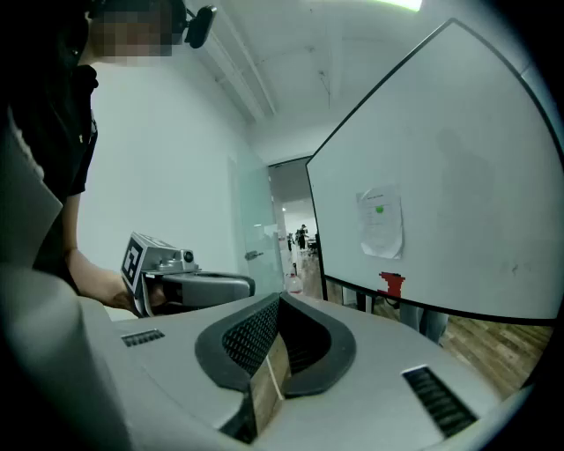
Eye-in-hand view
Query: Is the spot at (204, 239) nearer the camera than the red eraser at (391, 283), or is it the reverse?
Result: The red eraser at (391, 283).
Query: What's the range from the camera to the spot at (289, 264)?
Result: 248.5 centimetres.
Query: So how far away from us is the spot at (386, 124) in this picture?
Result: 36.6 centimetres.
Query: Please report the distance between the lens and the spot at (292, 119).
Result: 204.5 centimetres.
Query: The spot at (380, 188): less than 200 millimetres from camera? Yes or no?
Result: No.
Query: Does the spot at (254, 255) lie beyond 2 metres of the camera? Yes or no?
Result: No.
